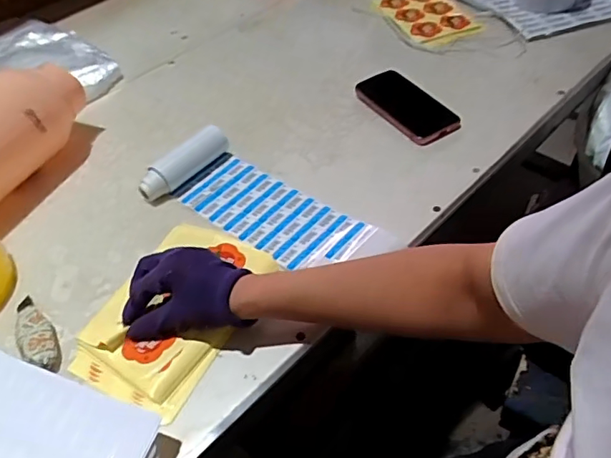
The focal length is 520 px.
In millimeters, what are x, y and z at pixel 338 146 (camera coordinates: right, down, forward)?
(48, -119, 754)

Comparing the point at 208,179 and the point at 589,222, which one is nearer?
the point at 589,222

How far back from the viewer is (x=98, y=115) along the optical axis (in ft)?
2.750

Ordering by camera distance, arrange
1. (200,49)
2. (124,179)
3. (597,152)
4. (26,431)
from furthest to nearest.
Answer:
(200,49)
(597,152)
(124,179)
(26,431)

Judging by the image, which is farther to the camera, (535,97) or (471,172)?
(535,97)

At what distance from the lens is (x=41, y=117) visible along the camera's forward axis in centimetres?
69.9

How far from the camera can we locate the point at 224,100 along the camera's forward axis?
0.842m

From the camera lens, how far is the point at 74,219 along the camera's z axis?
26.74 inches

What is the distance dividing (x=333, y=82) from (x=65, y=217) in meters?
0.461

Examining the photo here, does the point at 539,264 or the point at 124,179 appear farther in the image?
the point at 124,179

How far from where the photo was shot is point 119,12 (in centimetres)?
99.0

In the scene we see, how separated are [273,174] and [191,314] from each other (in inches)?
10.40

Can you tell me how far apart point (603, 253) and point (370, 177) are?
423 millimetres

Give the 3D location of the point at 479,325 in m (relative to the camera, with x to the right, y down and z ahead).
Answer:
(0.153, 0.085, 0.461)

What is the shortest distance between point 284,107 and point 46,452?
1.817 ft

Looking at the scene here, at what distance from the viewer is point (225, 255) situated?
0.603m

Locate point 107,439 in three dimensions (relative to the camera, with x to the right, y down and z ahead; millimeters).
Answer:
(-171, 182, 453)

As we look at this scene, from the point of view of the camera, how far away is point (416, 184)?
0.687 m

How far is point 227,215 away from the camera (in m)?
0.671

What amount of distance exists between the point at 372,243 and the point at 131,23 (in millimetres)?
667

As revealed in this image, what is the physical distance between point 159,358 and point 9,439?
0.142m

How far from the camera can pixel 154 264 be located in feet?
1.748

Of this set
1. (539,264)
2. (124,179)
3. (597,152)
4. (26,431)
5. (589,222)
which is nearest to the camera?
(589,222)
